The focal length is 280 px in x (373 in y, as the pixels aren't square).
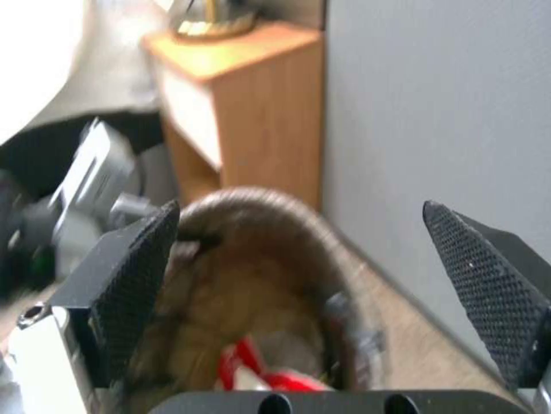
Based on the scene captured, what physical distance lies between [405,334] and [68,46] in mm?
910

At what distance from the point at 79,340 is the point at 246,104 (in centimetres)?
55.1

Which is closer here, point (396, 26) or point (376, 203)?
point (396, 26)

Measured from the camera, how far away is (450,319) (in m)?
0.646

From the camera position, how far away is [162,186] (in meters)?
0.964

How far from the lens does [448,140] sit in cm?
50.9

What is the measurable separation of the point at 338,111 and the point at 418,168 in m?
0.228

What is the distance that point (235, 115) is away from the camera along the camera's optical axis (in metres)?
0.580

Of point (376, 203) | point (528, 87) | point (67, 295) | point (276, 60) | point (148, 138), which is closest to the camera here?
point (67, 295)

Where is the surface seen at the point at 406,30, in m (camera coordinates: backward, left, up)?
(-0.505, -0.239, 0.240)

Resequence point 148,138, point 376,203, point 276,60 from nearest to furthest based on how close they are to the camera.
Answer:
1. point 276,60
2. point 376,203
3. point 148,138

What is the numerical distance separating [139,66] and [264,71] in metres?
0.423

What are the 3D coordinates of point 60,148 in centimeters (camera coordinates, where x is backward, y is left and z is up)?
(-73.5, 57.0, 11.6)

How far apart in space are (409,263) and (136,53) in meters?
0.839

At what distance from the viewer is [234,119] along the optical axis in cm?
58.0

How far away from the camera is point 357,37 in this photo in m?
0.595

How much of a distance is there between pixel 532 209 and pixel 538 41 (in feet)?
0.630

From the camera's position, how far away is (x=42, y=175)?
736 mm

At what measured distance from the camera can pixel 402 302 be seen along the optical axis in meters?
0.704

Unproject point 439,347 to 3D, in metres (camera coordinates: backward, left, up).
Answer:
(-0.628, -0.373, -0.240)

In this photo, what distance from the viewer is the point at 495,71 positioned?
1.367 ft

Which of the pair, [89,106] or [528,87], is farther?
[89,106]

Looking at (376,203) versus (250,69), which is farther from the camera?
(376,203)
